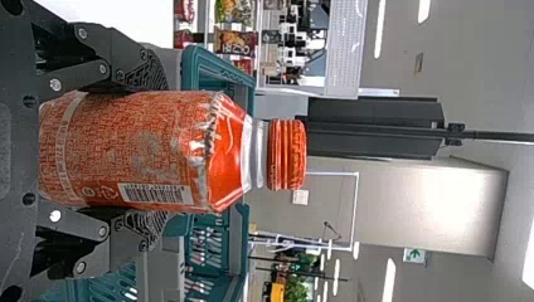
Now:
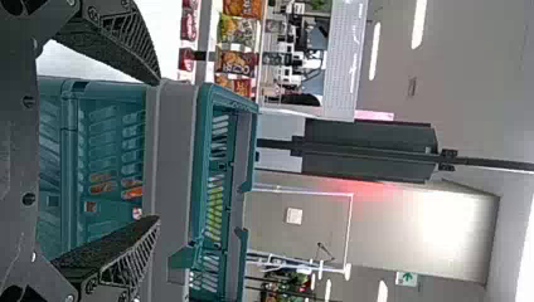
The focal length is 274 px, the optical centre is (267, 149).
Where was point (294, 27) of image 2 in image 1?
[296, 6]
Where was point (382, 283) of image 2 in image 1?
[390, 261]
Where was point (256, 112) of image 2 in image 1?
[252, 86]
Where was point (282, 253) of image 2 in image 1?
[290, 233]
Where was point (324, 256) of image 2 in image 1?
[331, 234]
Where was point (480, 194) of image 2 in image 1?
[488, 169]
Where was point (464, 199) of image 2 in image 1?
[471, 174]
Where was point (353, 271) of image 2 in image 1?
[361, 249]
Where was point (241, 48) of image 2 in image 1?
[240, 28]
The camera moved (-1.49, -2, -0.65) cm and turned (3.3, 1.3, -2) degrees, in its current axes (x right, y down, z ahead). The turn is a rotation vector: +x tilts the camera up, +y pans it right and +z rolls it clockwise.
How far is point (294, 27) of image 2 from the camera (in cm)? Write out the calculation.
Same point in image 1: (296, 6)
Lens distortion: small
Corrected for the turn = (296, 6) rotated by (-3.3, -1.3, 2) degrees = (294, 27)
Shift in x = 294 − 294 = 0 px, too small to triangulate
Depth ≈ 666.5 cm
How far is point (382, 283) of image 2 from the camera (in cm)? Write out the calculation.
Same point in image 1: (390, 261)
Lens distortion: small
Corrected for the turn = (390, 261) rotated by (-3.3, -1.3, 2) degrees = (381, 283)
Shift in x = 381 − 382 = -1 px, too small to triangulate
Depth ≈ 395.6 cm
